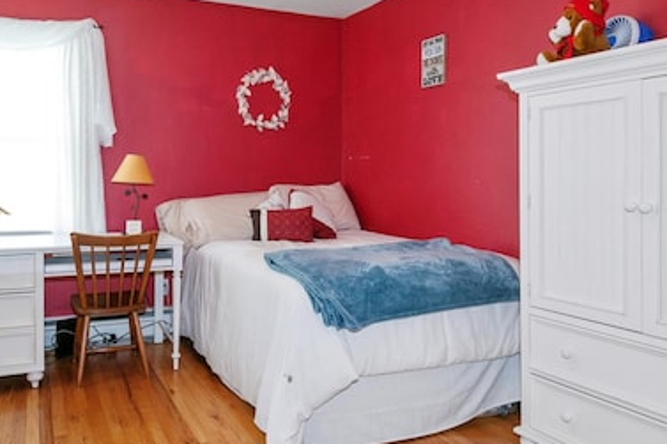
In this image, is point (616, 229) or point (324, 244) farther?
point (324, 244)

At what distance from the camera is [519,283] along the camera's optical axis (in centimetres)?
273

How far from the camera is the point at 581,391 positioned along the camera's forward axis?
2.30 metres

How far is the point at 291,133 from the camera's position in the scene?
434cm

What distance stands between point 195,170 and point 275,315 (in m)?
1.87

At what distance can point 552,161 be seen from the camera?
235 cm

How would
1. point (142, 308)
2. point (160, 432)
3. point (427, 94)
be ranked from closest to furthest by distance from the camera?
point (160, 432)
point (142, 308)
point (427, 94)

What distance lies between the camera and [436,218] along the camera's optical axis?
3.69 meters

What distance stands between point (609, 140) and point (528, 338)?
2.89ft

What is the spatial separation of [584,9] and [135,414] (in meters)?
2.66

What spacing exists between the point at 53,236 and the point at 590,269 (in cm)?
284

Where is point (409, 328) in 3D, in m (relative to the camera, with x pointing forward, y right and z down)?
(2.46, 0.30, 0.44)

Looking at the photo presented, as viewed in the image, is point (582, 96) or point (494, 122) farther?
point (494, 122)

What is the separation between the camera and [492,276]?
2.68 m

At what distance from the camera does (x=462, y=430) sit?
107 inches

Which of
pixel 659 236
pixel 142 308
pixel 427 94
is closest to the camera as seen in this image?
pixel 659 236

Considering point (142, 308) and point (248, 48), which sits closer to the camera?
point (142, 308)

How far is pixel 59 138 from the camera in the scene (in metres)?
3.33

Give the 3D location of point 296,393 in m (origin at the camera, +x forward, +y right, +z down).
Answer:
(2.18, -0.16, 0.65)

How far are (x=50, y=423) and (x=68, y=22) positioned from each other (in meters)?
2.43

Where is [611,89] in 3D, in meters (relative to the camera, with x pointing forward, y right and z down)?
(2.11, 0.97, -0.48)

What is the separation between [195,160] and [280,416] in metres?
2.26

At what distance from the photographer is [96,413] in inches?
101
